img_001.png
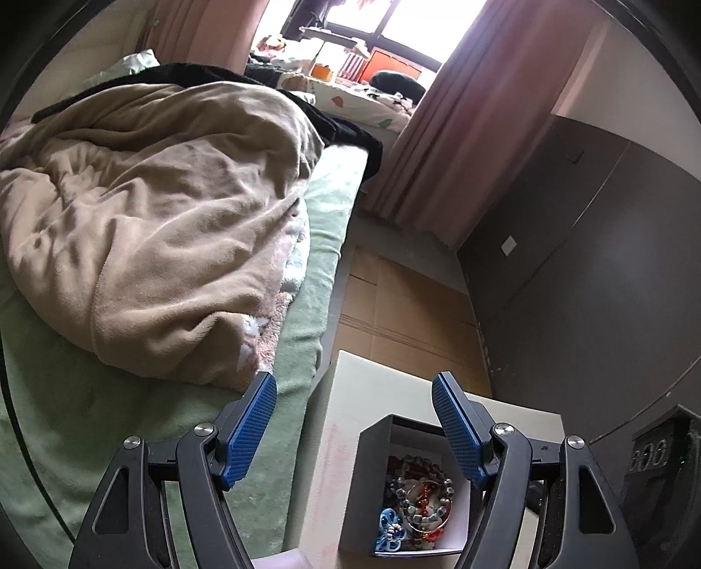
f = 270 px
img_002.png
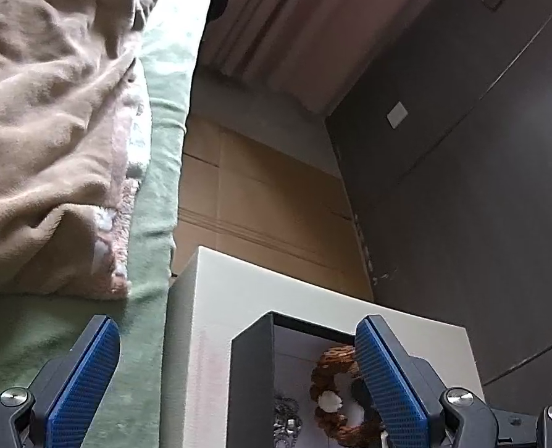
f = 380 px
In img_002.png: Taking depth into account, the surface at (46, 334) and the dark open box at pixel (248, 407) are 14.7 centimetres apart.
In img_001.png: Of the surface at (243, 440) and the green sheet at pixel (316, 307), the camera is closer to the surface at (243, 440).
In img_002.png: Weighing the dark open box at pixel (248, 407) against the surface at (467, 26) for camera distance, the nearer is the dark open box at pixel (248, 407).
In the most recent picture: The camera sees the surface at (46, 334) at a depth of 21.4 centimetres.
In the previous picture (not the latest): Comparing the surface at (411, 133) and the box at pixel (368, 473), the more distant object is the surface at (411, 133).
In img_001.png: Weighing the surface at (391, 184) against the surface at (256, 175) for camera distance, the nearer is the surface at (256, 175).
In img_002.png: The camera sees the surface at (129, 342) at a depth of 25.4 centimetres.
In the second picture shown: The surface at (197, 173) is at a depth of 109.4 centimetres.
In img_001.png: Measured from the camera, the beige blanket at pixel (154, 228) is 20.6 centimetres away.
